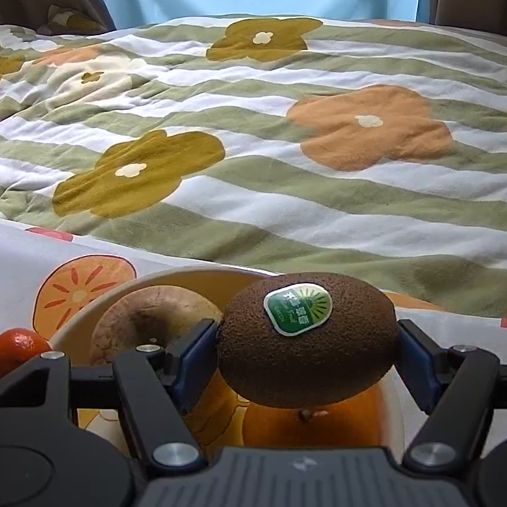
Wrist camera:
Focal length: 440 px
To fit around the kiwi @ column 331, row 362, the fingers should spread 5.2 centimeters.
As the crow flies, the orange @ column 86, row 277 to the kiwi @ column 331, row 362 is 24.5 centimeters.
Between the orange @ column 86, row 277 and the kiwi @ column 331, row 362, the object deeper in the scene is the orange.
